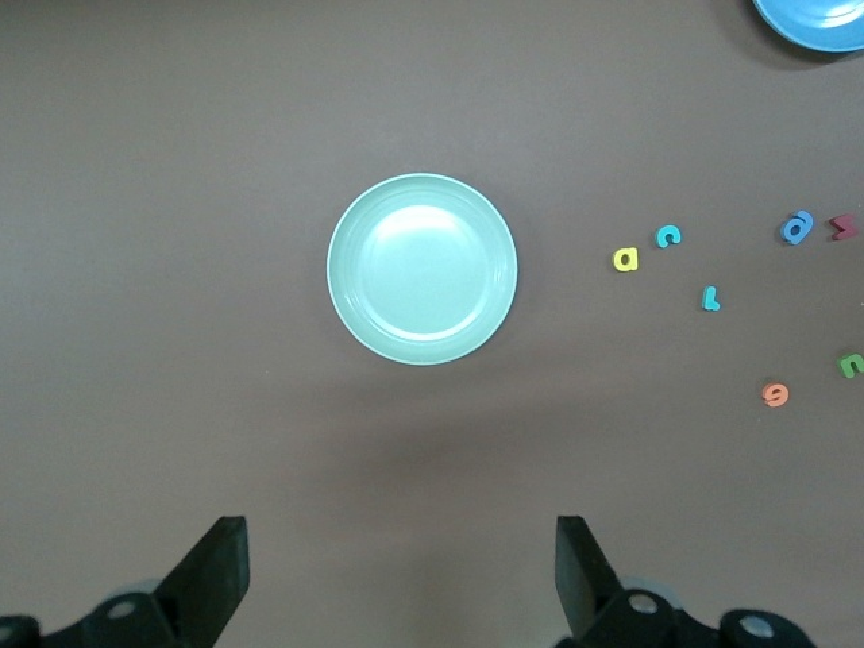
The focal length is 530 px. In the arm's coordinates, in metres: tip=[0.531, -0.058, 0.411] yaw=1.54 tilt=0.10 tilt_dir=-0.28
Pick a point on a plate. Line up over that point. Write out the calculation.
Plate: pixel (421, 257)
Going straight down, the gripper lands at: (436, 317)
Offset right in the image ≈ -0.014 m
Offset up in the image ≈ 0.065 m
Image right, in the arm's axes = (cos(yaw), sin(yaw)) = (cos(1.54), sin(1.54)) = (0.031, 1.000)
Image up, in the arm's axes = (-sin(yaw), cos(yaw)) = (-1.000, 0.031)
Move = offset right × image right + offset up × image up = -0.014 × (0.031, 1.000) + 0.065 × (-1.000, 0.031) = (-0.065, -0.012) m
New position = tip + move = (0.531, -0.058) + (-0.065, -0.012) = (0.466, -0.070) m
Distance to move = √((-0.065)² + (-0.012)²) = 0.066 m
Already lined up (within 0.02 m)? 0.066 ≥ 0.02, so no
